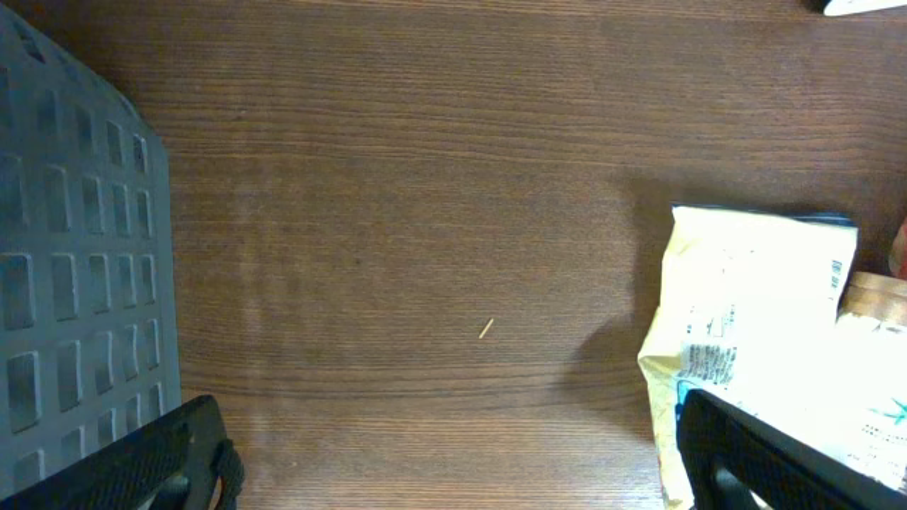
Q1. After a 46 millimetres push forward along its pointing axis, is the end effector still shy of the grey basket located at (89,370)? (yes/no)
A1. yes

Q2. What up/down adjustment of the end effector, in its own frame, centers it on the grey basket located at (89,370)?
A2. down by 6.2 centimetres

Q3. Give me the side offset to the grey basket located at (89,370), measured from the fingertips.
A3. left by 16.1 centimetres

